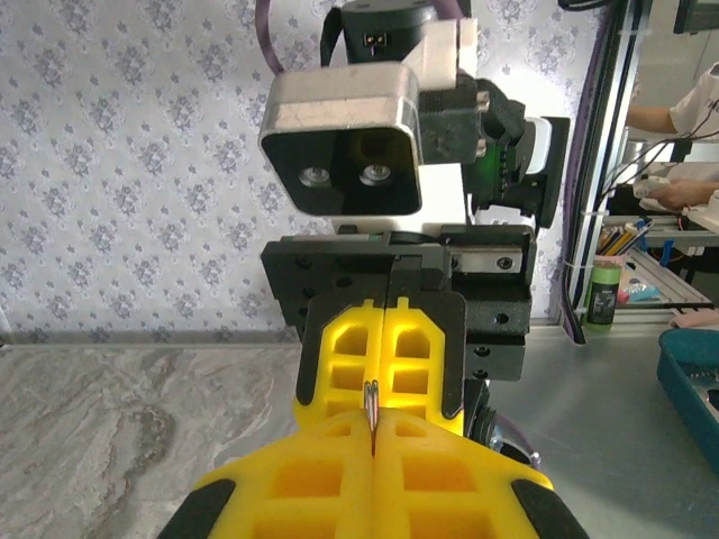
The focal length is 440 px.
[request] Which is the more faraway one, the surface at [667, 117] or the surface at [140, 142]?
[reply] The surface at [667, 117] sits farther back.
[request] what depth is the surface at [644, 328] at
A rough figure will do.
[reply] Approximately 734 mm.
[request] Checking: how far is the surface at [17, 126] from my camera right now? A rough figure will do.
[reply] Maybe 647 mm.
[request] Which of the surface at [326, 20] and the surface at [175, 329] is at the greater distance from the camera?
[reply] The surface at [175, 329] is more distant.
